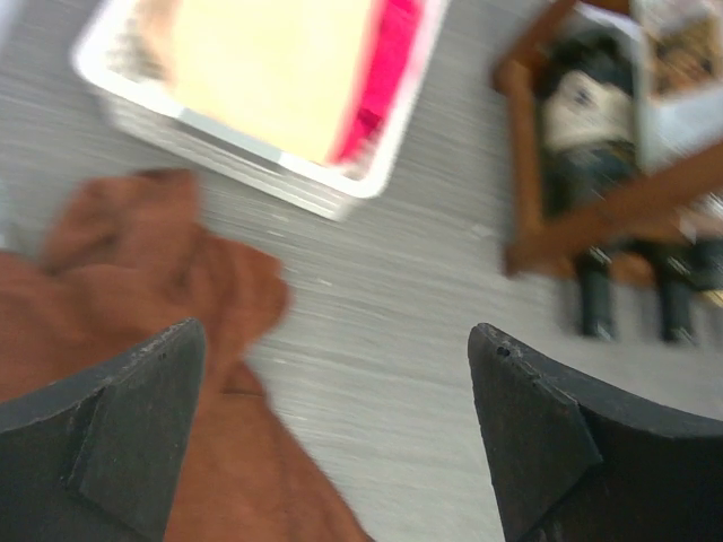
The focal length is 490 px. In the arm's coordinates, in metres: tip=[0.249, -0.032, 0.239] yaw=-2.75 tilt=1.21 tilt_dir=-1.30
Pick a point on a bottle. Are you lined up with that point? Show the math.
Bottle: pixel (584, 93)
Going straight down, the gripper lands at: (244, 390)
Gap right in the picture ≈ 0.274 m
Gap up in the picture ≈ 0.262 m
Picture right, in the arm's axes = (cos(yaw), sin(yaw)) = (cos(-2.75), sin(-2.75)) = (-0.924, -0.382)
Picture up, in the arm's axes = (-sin(yaw), cos(yaw)) = (0.382, -0.924)
Move = gap right · picture right + gap up · picture up = 0.274 · (-0.924, -0.382) + 0.262 · (0.382, -0.924) = (-0.153, -0.347) m
Target = tip + move = (0.249, -0.032) + (-0.153, -0.347) = (0.096, -0.379) m
Length of the move = √((-0.153)² + (-0.347)²) = 0.379 m
Lined up (within 0.02 m)? 0.379 ≥ 0.02, so no
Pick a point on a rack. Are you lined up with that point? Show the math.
Rack: pixel (634, 213)
Going straight down, the gripper lands at: (244, 390)
Gap right in the picture ≈ 0.226 m
Gap up in the picture ≈ 0.107 m
Picture right, in the arm's axes = (cos(yaw), sin(yaw)) = (cos(-2.75), sin(-2.75)) = (-0.924, -0.382)
Picture up, in the arm's axes = (-sin(yaw), cos(yaw)) = (0.382, -0.924)
Move = gap right · picture right + gap up · picture up = 0.226 · (-0.924, -0.382) + 0.107 · (0.382, -0.924) = (-0.168, -0.185) m
Target = tip + move = (0.249, -0.032) + (-0.168, -0.185) = (0.081, -0.217) m
Length of the move = √((-0.168)² + (-0.185)²) = 0.250 m
Lined up (within 0.02 m)? 0.250 ≥ 0.02, so no
